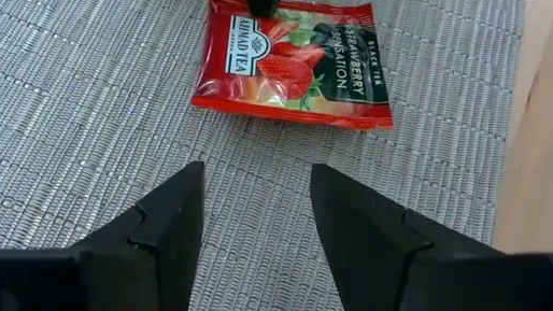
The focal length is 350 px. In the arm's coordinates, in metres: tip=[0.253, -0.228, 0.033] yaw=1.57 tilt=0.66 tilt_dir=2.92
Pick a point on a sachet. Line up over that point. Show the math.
Sachet: at (293, 59)
Going straight down, the gripper lands at: (244, 191)
Gap right in the picture ~ 0.018 m
Gap up in the picture ~ 0.052 m
Picture right, in the arm's axes = (cos(yaw), sin(yaw)) = (cos(1.57), sin(1.57)) = (0.001, 1.000)
Picture up, in the arm's axes = (-sin(yaw), cos(yaw)) = (-1.000, 0.001)
Move = gap right * picture right + gap up * picture up = 0.018 * (0.001, 1.000) + 0.052 * (-1.000, 0.001) = (-0.052, 0.018) m
Target = tip + move = (0.253, -0.228) + (-0.052, 0.018) = (0.201, -0.210) m
Distance to move = sqrt((-0.052)**2 + 0.018**2) = 0.055 m
Lined up before moving (within 0.02 m)? 0.055 >= 0.02, so no
